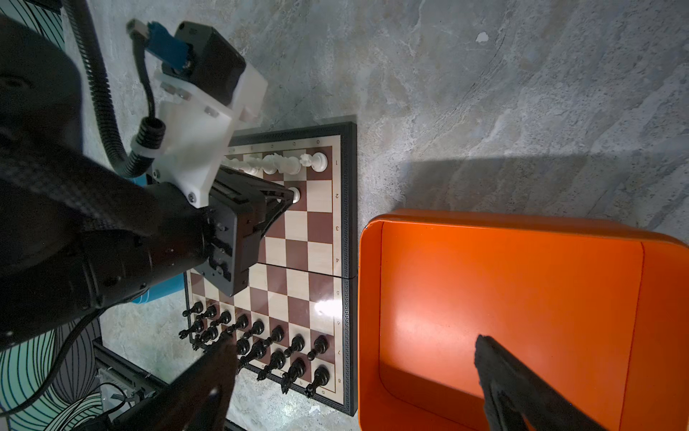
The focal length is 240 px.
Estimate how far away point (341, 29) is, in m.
0.242
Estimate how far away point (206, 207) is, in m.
0.154
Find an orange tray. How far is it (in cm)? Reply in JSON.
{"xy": [575, 289], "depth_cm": 17.8}
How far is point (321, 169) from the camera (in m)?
0.245
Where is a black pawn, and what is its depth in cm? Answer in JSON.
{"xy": [321, 376], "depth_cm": 26.5}
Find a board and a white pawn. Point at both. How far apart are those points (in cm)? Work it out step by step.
Board: at (300, 293), depth ~ 27.6 cm
White pawn: at (317, 160), depth ~ 24.1 cm
Offset across the image ~ 13.7 cm
Depth offset = 27.6 - 24.1 = 3.5 cm
Total distance = sqrt(offset across the image**2 + depth offset**2) = sqrt(13.7**2 + 3.5**2) = 14.1 cm
